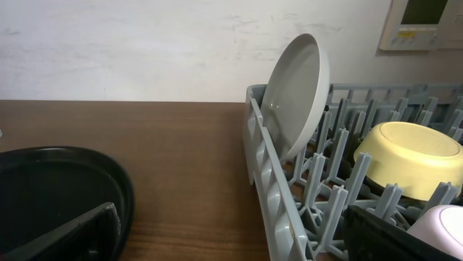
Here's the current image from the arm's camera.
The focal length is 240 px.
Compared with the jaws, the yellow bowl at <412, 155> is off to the right.
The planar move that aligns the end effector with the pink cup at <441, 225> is 14.6cm to the right and 5.5cm down.
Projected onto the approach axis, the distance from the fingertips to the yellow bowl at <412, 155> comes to 15.1cm.
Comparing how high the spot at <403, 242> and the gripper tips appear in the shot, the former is lower.
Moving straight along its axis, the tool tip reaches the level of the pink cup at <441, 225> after 4.8cm.
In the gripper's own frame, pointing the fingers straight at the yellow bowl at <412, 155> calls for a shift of 20.1cm to the right and 6.1cm down.
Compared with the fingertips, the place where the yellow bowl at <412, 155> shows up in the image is higher.
